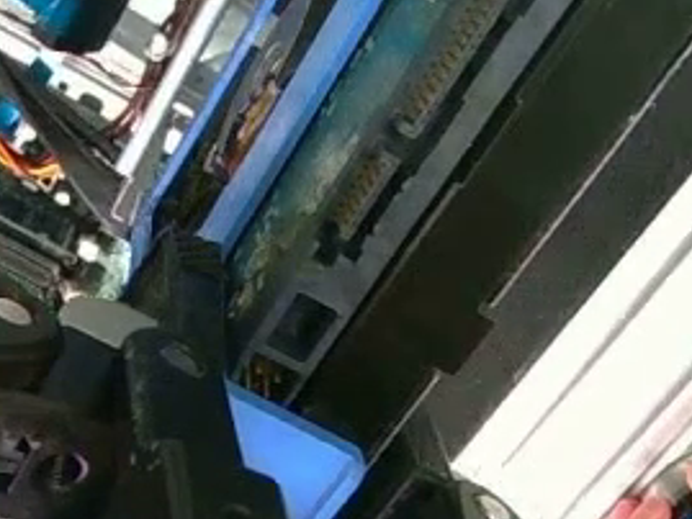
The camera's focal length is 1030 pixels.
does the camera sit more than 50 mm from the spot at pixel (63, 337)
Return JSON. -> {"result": true}
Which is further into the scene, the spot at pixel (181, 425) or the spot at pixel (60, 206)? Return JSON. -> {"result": "spot at pixel (60, 206)"}
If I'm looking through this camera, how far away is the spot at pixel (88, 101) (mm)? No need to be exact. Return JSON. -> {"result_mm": 333}
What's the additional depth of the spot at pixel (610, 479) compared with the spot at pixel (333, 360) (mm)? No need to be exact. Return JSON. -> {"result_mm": 339}
